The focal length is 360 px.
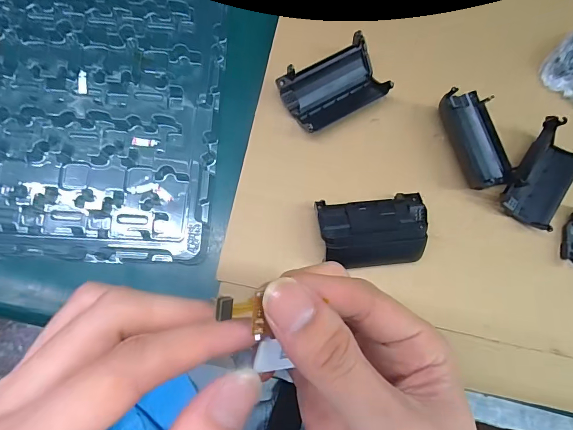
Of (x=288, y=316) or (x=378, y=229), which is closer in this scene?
(x=288, y=316)

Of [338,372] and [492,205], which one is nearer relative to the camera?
[338,372]

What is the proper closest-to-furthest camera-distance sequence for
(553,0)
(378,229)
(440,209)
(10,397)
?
(10,397), (378,229), (440,209), (553,0)

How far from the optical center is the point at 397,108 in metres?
0.274

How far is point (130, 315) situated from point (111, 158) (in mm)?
171

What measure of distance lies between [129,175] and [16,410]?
17.9 centimetres

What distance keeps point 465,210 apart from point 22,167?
320mm

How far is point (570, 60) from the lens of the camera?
275 millimetres

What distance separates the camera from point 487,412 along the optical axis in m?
0.247

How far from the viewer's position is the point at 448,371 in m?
0.141

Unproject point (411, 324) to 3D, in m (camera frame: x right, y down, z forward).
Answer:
(0.051, 0.045, 0.148)

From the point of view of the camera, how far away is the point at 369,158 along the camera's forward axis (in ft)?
0.874

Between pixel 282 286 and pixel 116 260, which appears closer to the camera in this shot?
pixel 282 286

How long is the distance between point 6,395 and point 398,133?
0.859 ft

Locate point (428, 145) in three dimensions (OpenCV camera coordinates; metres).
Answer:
(0.106, -0.052, 0.271)

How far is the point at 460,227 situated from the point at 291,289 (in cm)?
18.4

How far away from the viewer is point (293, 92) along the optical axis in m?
0.259

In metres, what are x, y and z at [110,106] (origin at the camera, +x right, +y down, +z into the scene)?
(-0.131, -0.081, 0.269)

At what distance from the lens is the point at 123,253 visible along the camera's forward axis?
0.816 feet

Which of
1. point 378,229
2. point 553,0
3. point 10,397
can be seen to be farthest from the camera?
point 553,0

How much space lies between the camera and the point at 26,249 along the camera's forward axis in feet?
0.796

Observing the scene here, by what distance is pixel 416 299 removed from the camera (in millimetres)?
253

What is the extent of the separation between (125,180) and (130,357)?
17.7cm
